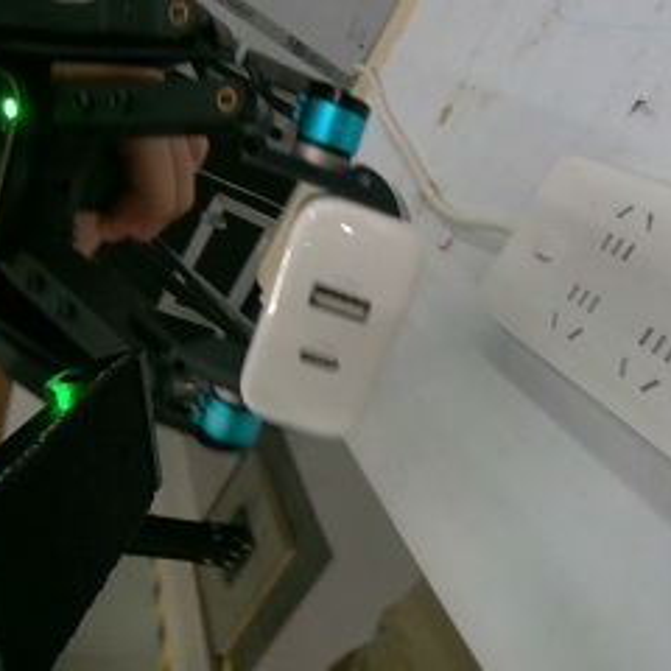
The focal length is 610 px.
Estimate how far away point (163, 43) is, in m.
0.142
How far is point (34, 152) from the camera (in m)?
0.150
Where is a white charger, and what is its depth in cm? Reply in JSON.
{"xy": [350, 261], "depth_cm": 12.3}
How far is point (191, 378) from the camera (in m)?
0.153
